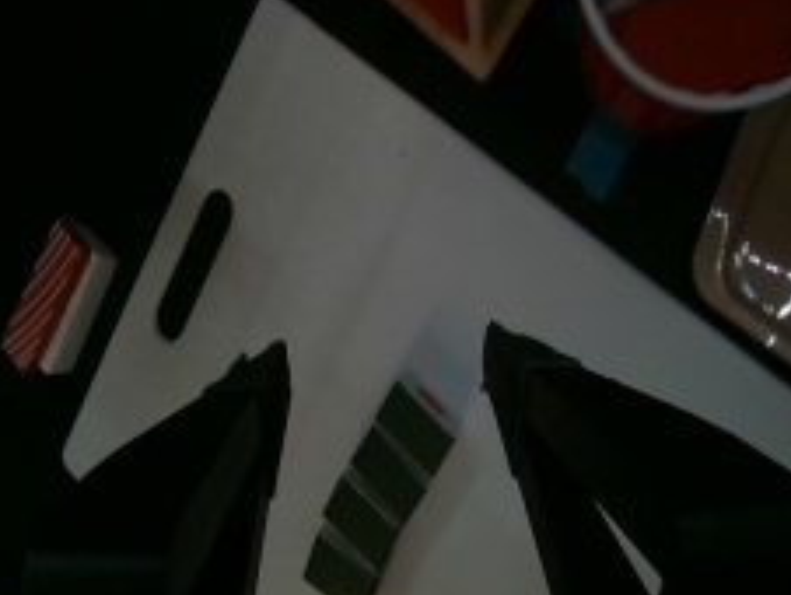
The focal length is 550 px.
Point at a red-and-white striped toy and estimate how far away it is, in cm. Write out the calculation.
Pixel: (57, 295)
Edges: (24, 286), (91, 316)
Size in pixels = √((91 − 24)² + (316 − 286)²) = 73 px
Real size ≈ 4.7 cm
Depth = focal length × real size ÷ size in pixels = 550 × 4.7 ÷ 73 = 35.4 cm
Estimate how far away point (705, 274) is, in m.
0.28
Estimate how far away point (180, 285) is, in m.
0.37
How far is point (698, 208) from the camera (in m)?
0.29
